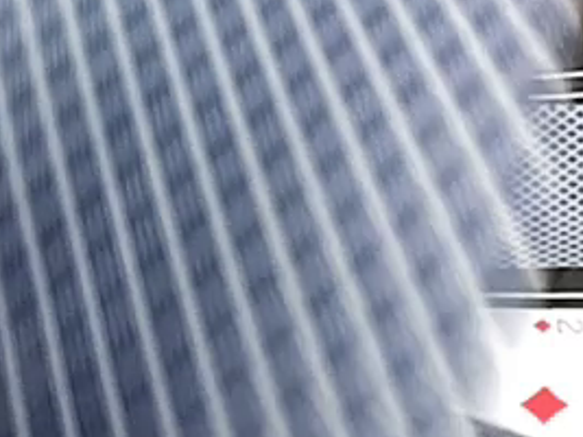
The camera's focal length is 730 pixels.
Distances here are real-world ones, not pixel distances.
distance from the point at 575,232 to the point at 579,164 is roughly 1 inch
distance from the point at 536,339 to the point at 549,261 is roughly 1 inch
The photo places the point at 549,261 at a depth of 9 inches.
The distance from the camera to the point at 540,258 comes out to 9 inches.
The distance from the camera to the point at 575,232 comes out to 9 inches.
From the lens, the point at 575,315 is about 9 inches away.
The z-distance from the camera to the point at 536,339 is 9 inches.
